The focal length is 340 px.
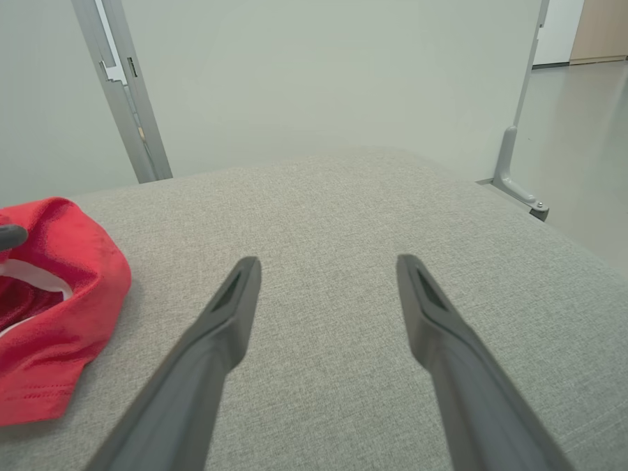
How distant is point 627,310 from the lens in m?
0.265

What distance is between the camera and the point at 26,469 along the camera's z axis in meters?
0.178

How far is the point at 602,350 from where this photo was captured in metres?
0.236

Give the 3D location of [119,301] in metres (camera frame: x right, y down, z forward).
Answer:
(-0.138, 0.047, 0.242)

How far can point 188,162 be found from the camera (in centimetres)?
79.2

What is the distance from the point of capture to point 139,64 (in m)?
0.664

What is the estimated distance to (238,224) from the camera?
0.359 metres

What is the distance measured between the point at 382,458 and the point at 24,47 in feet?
2.695

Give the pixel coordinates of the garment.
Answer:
[31, 316]

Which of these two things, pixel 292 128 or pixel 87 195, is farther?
pixel 292 128

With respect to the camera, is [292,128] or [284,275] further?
[292,128]

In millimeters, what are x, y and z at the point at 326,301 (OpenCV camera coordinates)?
(10, 52, 267)

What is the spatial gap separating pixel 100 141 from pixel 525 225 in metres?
0.773

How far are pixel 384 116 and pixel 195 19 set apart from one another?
0.483 metres

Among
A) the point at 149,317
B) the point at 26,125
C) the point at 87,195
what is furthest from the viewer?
the point at 26,125

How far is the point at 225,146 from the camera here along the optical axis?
0.798 metres

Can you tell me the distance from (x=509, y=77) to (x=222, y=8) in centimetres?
77.3

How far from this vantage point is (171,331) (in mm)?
246
